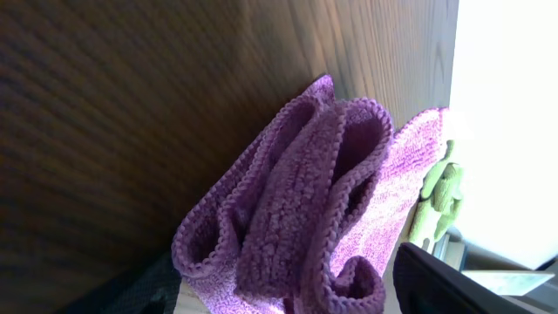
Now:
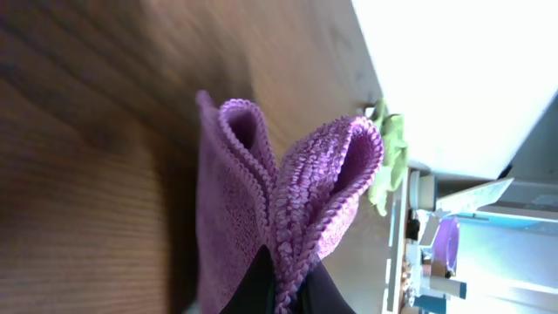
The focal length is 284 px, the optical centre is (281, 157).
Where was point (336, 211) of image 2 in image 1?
moved
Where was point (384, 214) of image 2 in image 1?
hidden
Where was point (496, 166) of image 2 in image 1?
[538, 256]
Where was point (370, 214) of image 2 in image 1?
hidden
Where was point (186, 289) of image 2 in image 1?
hidden
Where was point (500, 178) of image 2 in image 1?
[538, 270]
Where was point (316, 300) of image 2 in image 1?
on the gripper
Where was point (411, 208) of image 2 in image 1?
hidden
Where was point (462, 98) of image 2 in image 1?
[531, 168]
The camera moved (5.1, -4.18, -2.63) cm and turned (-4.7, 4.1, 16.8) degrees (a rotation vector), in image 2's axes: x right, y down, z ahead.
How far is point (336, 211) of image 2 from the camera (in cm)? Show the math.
In image 1: it moved, so can't triangulate
Depth by eye ≈ 8.2 cm
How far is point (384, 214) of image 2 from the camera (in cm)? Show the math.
In image 1: hidden, so can't triangulate
Depth by eye ≈ 69.4 cm
